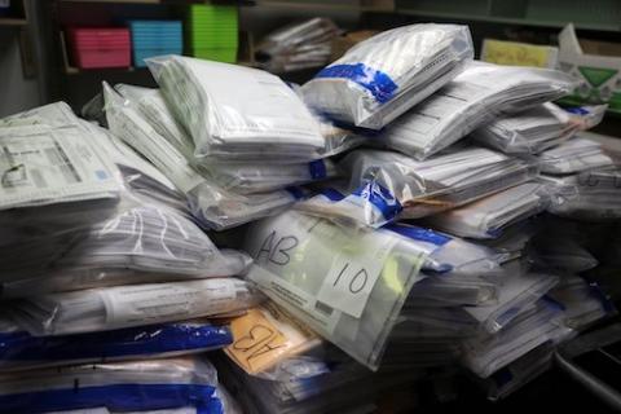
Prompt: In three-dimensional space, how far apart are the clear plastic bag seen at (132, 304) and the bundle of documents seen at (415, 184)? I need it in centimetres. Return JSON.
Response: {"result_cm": 42.5}

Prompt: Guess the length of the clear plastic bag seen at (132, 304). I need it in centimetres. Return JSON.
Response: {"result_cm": 30.8}

